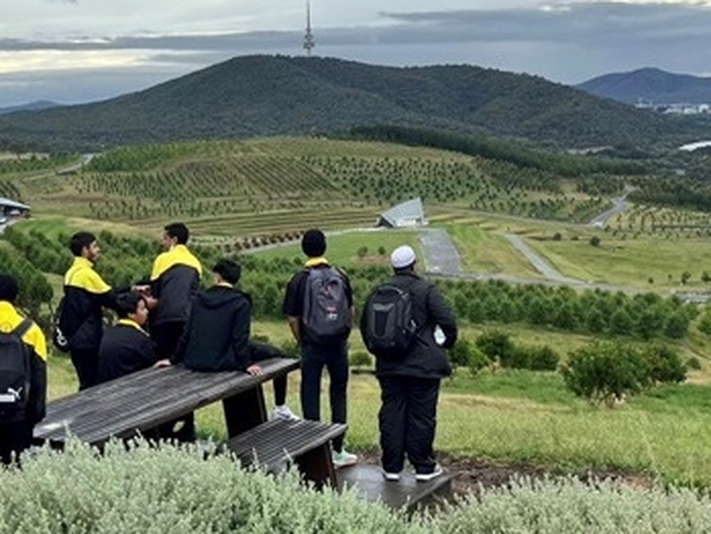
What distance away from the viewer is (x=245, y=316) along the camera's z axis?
282 inches

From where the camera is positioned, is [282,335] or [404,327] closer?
[404,327]

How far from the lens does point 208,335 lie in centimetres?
701

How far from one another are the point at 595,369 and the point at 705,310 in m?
39.6

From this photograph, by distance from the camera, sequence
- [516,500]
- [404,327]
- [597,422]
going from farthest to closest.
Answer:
[597,422], [404,327], [516,500]

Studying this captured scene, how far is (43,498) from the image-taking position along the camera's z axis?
4025mm

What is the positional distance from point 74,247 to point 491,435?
437 centimetres

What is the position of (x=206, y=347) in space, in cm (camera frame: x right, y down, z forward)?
(-103, 55, 701)

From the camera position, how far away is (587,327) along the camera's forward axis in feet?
149

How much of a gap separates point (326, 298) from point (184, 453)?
10.8 feet

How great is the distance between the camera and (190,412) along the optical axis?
665 cm

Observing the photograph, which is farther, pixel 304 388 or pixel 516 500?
pixel 304 388

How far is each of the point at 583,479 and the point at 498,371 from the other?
14.3 meters

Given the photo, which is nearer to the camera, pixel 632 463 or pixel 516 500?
pixel 516 500

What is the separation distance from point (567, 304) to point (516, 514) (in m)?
43.0

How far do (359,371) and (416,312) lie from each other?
566 inches

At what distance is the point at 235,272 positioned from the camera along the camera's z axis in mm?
7438

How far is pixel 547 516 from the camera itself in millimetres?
5124

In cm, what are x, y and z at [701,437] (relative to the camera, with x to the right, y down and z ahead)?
(374, 182, 1129)

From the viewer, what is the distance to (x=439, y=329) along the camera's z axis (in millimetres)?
7089

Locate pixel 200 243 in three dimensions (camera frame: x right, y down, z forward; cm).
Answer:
(-1219, -188, 7934)

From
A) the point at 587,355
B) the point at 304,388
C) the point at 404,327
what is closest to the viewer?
the point at 404,327

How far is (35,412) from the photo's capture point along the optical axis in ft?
20.1
